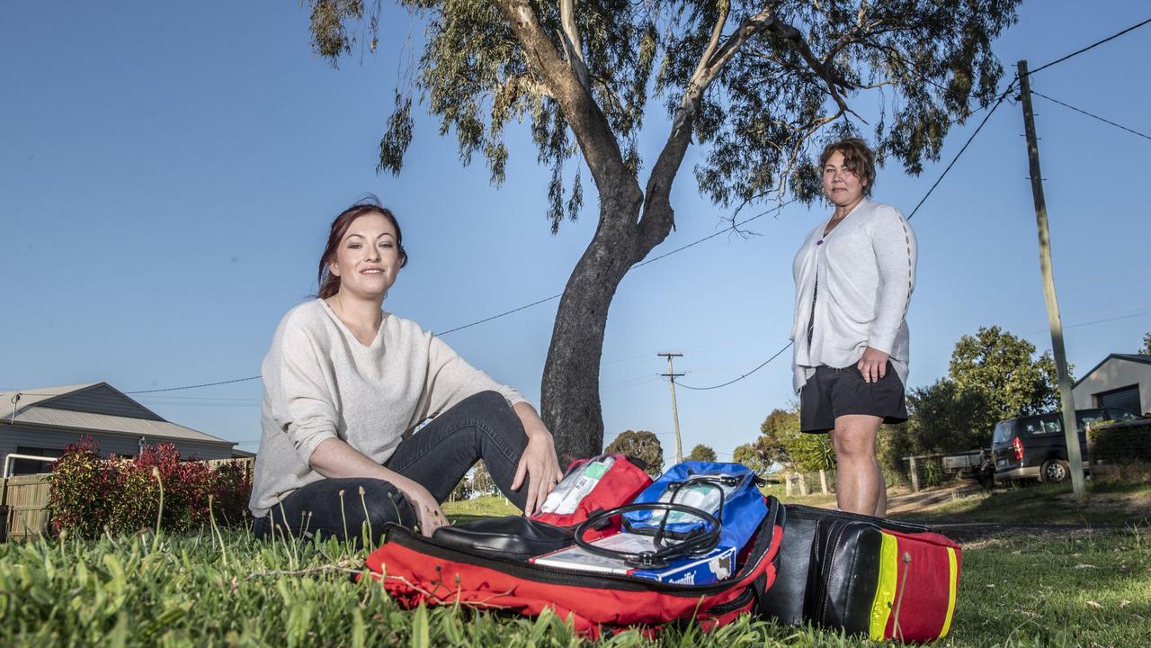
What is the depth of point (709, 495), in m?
1.934
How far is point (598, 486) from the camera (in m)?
2.178
